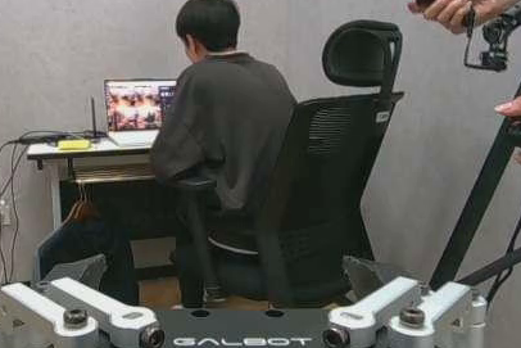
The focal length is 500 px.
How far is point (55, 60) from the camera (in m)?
2.27
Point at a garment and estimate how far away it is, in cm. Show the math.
Location: (222, 132)
Edges: (206, 176), (251, 57)
Span in pixels = √((251 - 206)² + (176 - 57)²) = 127 px
True span ≈ 39.0 cm
Distance from the camera = focal length · true span / span in pixels = 500 · 39.0 / 127 = 153.5 cm
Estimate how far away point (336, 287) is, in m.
1.41
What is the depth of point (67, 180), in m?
2.08
